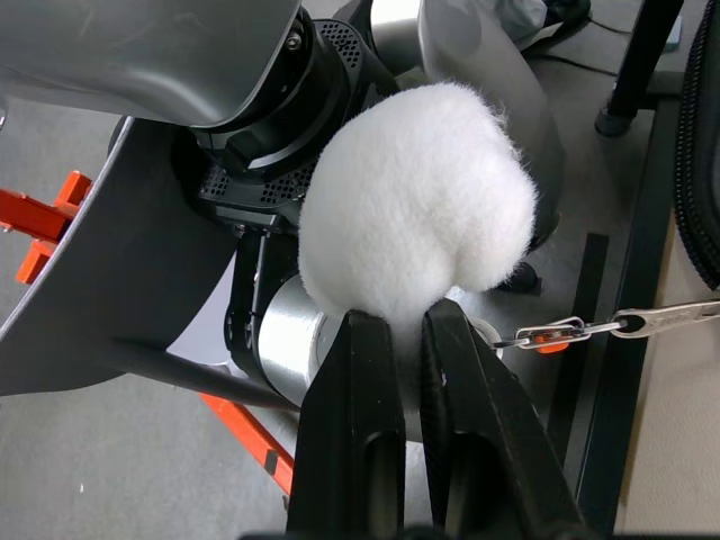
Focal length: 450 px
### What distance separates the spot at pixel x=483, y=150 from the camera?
8.0 centimeters

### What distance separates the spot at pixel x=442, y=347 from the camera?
7.2 centimeters

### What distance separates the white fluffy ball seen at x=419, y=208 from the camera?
8.1 centimeters

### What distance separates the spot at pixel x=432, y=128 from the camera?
8.0 centimeters

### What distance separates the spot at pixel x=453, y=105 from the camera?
8.4 centimeters

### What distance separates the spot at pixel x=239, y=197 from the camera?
22.8 centimeters

